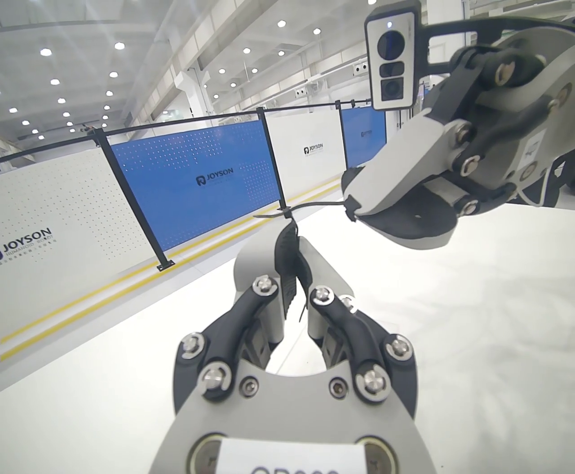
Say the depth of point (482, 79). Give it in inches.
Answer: 2.8in, roughly.
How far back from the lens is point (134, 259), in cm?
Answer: Maybe 182.1cm.
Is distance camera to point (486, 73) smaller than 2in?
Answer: Nope.
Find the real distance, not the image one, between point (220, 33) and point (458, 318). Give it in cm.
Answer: Around 585.6cm, point to point.
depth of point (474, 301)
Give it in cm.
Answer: Point (474, 301) sits about 25.6cm away.
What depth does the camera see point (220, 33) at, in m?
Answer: I'd estimate 4.039m.
